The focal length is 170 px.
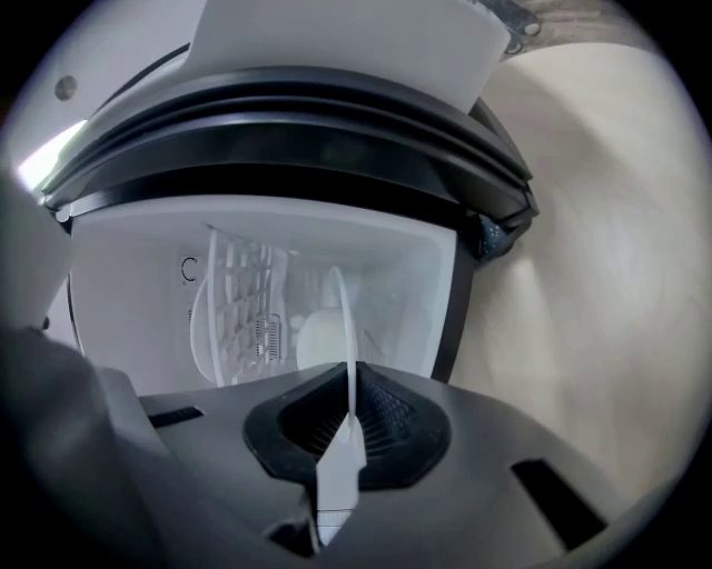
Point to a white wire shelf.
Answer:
(240, 299)

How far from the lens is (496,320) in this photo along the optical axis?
111 millimetres

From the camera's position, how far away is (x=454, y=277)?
0.104 metres

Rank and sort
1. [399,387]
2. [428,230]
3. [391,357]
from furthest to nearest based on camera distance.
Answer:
[391,357], [428,230], [399,387]

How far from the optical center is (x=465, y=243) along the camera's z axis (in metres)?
0.102

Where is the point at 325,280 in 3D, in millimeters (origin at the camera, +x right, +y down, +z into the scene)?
(-56, -3, 294)

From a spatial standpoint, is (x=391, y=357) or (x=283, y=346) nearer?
(x=391, y=357)

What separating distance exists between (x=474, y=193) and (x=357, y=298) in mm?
250

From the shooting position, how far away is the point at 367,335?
0.243 meters

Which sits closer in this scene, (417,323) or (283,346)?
(417,323)

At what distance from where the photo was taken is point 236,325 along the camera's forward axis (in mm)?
157

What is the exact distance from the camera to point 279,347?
11.66 inches

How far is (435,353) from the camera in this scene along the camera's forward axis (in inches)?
4.32

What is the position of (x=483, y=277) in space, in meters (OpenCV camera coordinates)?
(0.112, -0.005, 0.128)

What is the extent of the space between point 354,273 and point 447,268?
201mm

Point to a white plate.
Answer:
(340, 323)

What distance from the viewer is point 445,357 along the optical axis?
0.359ft

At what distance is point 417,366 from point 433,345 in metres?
0.023

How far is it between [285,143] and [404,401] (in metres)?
0.113
